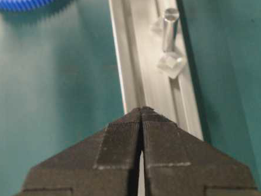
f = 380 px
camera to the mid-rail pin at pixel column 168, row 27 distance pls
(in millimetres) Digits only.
281

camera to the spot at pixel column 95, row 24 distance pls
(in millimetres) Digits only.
364

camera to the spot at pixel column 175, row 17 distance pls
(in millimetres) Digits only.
274

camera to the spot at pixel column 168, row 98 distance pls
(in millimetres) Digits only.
320

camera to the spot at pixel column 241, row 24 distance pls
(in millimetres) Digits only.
355

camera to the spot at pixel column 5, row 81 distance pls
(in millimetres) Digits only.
351

